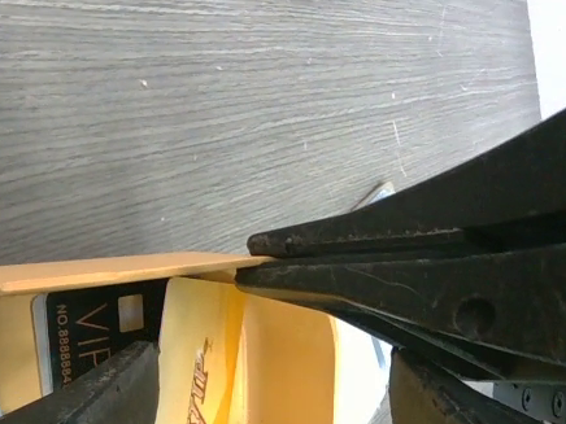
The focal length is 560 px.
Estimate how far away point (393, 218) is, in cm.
13.1
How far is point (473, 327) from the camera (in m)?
0.11
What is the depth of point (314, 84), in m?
0.30
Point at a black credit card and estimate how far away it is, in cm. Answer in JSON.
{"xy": [92, 320], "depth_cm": 15.8}
